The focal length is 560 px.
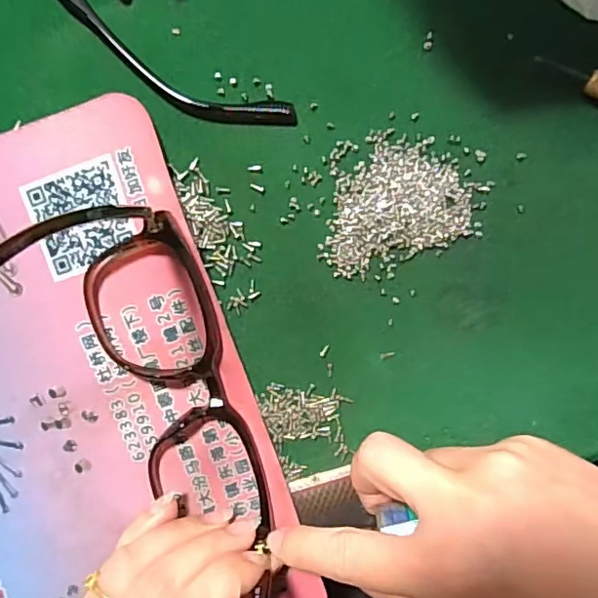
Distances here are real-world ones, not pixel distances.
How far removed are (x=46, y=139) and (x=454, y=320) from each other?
17.8cm

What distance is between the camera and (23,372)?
227mm

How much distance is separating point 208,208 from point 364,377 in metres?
0.094

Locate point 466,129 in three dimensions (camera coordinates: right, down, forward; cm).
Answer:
(6.4, -6.5, 22.6)

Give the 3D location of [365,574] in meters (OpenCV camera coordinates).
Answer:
(0.022, 0.093, 0.183)

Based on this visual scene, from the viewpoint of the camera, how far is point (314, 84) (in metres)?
0.223

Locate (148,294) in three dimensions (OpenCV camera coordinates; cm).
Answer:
(-6.1, -0.1, 22.5)

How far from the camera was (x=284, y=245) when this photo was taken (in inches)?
9.03

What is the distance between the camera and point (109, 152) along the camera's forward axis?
22.0 cm

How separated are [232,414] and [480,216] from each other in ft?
0.419

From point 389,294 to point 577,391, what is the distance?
8.9 cm

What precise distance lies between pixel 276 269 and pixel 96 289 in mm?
74

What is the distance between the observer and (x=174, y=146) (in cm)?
22.4

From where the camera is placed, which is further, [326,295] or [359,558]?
[326,295]

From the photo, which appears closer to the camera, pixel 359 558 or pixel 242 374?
pixel 359 558

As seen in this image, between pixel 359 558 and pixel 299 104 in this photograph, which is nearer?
pixel 359 558

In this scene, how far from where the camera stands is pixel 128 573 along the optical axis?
7.88 inches

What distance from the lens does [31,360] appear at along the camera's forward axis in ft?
0.746

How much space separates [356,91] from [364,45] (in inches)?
0.66

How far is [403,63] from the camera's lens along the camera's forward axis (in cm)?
22.3

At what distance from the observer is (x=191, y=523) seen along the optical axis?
0.220 metres
